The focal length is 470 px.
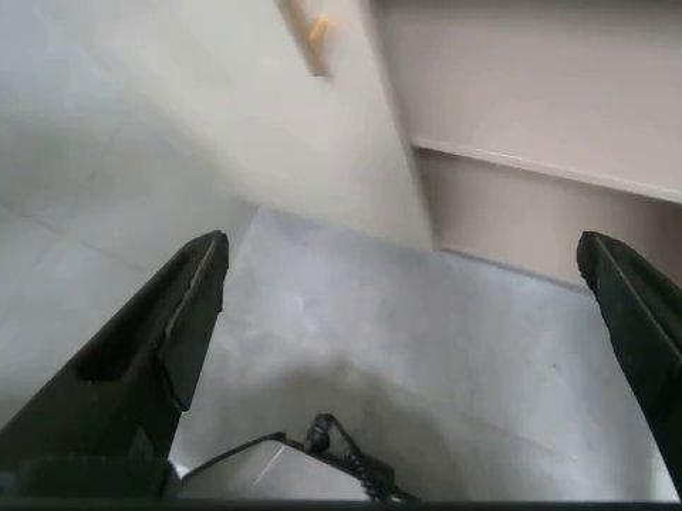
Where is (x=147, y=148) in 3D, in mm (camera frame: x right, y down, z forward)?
(-284, -159, 707)

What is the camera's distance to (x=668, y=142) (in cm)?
44.8

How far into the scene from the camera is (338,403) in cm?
85.8

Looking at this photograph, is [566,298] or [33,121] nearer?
[33,121]

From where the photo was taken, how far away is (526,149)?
49.0cm

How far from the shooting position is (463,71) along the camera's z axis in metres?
0.544

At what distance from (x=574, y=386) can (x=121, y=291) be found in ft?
2.499

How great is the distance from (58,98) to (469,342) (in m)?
0.703

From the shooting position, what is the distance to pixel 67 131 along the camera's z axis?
59.7 centimetres

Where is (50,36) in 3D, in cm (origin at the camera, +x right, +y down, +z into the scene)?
(-32.2, -24.5, 53.8)

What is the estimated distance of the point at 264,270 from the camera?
3.230 ft

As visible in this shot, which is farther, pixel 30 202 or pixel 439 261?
pixel 439 261

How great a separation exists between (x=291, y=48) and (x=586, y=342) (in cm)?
67.4

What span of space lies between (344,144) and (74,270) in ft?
1.509

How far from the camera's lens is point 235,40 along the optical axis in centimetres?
38.5

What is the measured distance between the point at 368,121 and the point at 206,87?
0.190 m

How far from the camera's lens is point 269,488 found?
23.54 inches

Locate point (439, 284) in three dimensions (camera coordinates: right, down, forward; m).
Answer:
(0.187, 0.055, 0.862)

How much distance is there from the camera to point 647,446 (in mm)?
686

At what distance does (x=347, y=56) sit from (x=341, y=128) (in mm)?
119

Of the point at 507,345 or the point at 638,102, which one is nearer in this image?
the point at 638,102
